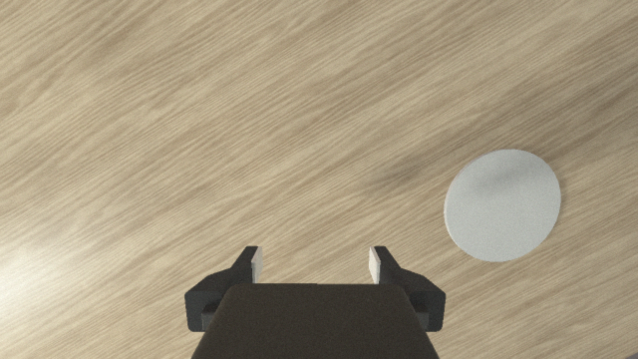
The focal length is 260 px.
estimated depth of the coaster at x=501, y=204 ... 21 centimetres
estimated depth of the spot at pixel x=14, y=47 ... 18 centimetres
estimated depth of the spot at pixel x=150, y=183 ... 20 centimetres
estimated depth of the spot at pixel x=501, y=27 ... 19 centimetres
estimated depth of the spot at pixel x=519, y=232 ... 21 centimetres
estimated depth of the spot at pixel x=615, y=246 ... 22 centimetres
